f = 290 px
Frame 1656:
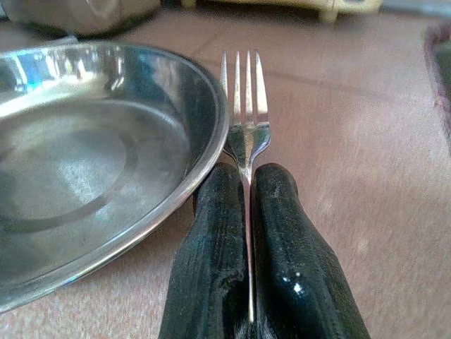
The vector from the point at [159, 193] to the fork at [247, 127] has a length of 5.0cm.
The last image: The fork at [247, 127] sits 12.7cm from the camera.
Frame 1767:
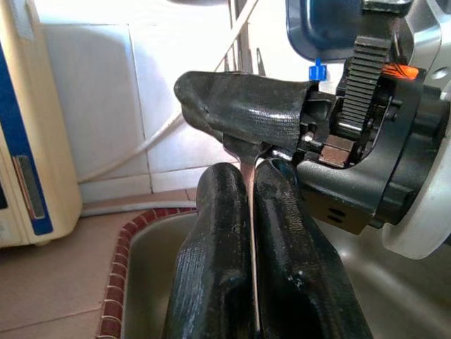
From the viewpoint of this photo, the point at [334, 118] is 10.0cm away.
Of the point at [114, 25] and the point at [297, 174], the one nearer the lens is the point at [297, 174].
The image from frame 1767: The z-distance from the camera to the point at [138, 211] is 43.3cm.
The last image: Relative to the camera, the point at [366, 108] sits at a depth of 9.3cm.
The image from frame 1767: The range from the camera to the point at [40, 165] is 29.3cm.
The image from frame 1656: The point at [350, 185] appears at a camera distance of 13.8cm.
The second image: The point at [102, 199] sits 47.5cm from the camera.
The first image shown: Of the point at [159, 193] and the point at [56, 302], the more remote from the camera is the point at [159, 193].
